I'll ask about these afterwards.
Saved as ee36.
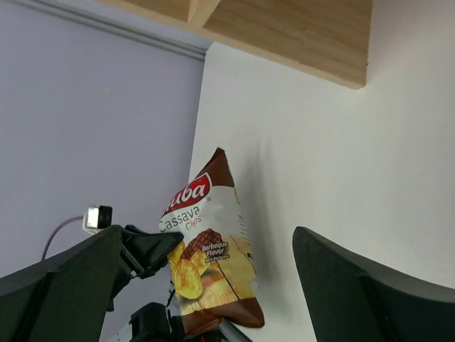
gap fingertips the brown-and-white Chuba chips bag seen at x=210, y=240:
30.1 cm
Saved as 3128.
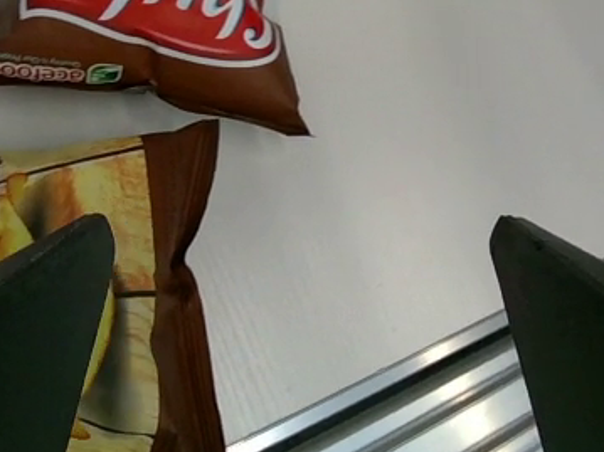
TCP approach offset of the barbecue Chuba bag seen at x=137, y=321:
3.3 cm
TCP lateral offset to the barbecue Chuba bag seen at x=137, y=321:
left 6.9 cm
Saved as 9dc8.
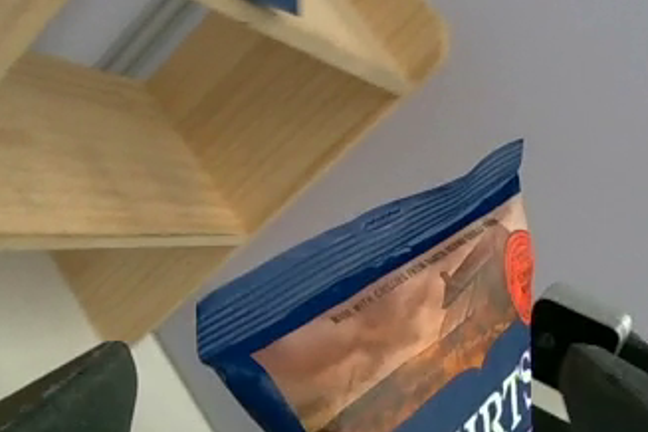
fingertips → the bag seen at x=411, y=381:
3.7 cm
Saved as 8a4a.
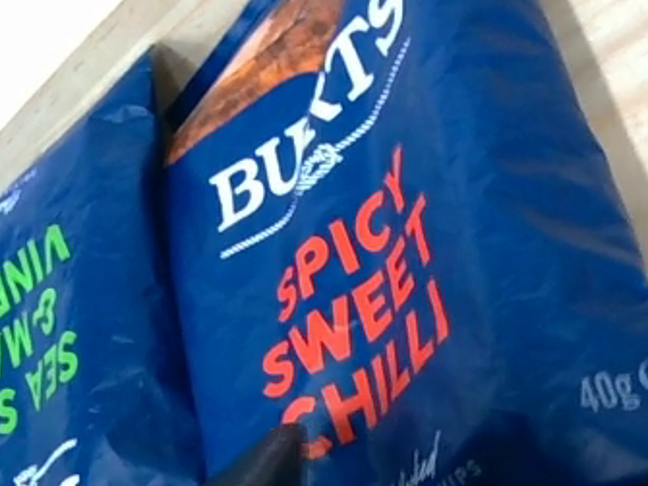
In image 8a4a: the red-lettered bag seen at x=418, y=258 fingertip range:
3.7 cm
